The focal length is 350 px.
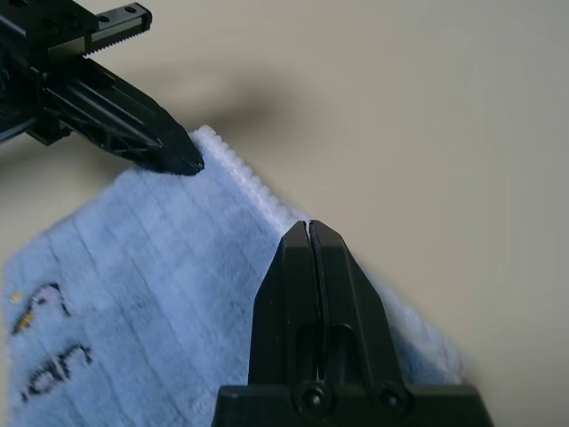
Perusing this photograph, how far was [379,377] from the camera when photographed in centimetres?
7.0

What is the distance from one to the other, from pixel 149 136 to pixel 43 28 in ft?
0.211

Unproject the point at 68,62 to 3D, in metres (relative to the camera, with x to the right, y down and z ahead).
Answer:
(-0.104, -0.075, 0.172)

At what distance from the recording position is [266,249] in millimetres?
148

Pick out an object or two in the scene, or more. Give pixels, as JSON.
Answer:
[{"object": "white edging", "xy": [241, 164]}]

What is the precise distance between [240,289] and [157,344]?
4.4cm

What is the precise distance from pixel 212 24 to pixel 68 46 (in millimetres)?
139

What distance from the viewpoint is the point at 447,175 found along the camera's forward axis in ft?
0.603

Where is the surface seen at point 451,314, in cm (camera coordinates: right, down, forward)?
(7.6, 4.5, 15.3)

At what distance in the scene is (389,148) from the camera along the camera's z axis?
197 mm

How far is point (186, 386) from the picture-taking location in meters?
0.138

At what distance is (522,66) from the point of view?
8.00 inches

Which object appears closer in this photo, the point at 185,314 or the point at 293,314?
the point at 293,314

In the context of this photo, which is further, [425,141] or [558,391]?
[425,141]

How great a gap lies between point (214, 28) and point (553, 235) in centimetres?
26.1

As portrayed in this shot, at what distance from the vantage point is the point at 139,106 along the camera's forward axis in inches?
6.95

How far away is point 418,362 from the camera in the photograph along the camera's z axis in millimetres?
124

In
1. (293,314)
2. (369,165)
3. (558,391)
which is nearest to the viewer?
(293,314)
